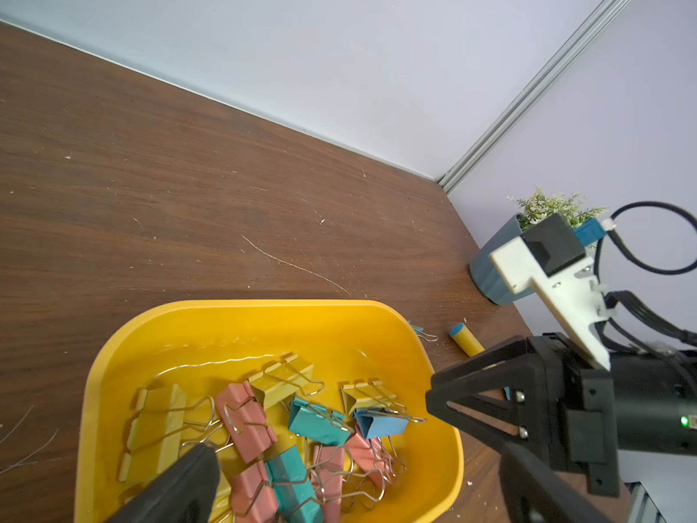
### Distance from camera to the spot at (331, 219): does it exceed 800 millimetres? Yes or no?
no

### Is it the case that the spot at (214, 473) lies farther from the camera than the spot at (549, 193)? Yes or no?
no

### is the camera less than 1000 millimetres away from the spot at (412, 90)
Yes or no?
yes

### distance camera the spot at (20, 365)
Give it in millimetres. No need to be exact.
The camera is separated from the spot at (20, 365) by 180 millimetres.

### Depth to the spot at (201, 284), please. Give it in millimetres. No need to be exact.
Seen from the camera, the spot at (201, 284) lies at a depth of 272 millimetres.

